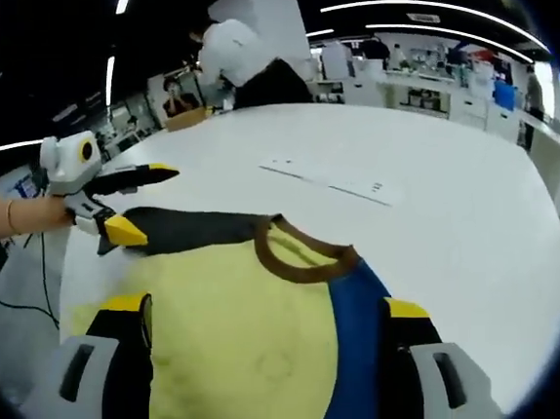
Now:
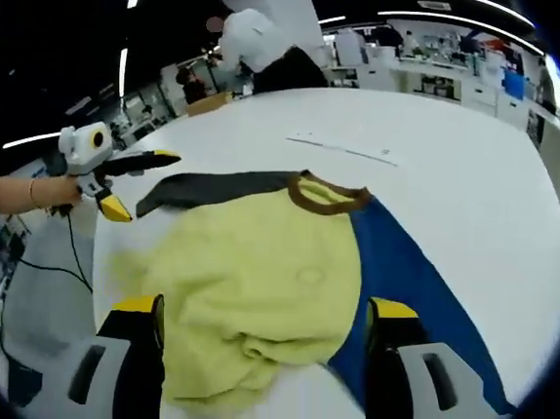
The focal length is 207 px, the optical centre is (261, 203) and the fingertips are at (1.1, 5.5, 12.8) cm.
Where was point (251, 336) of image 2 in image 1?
out of view
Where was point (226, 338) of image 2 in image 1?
out of view
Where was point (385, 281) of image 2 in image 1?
[366, 375]
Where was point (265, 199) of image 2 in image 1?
[228, 253]
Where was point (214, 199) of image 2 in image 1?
[174, 246]
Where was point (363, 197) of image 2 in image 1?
[348, 258]
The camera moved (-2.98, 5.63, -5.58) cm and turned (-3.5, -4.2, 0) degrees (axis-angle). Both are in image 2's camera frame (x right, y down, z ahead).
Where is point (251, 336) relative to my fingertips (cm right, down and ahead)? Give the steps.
In image 1: out of view, so can't triangulate
Estimated depth ≈ 15.3 cm
Right of the camera ≈ -0.9 cm
Down from the camera ≈ 11.6 cm
From the fingertips = (right, down, depth) - fingertips = (-0.9, 11.6, 15.3) - (1.1, 5.5, 12.8) = (-2.0, 6.1, 2.5) cm
Between the fingers? no
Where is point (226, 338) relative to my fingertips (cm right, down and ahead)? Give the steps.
In image 1: out of view, so can't triangulate
Estimated depth ≈ 15.8 cm
Right of the camera ≈ -3.1 cm
Down from the camera ≈ 12.3 cm
From the fingertips = (right, down, depth) - fingertips = (-3.1, 12.3, 15.8) - (1.1, 5.5, 12.8) = (-4.2, 6.8, 3.0) cm
Between the fingers? no
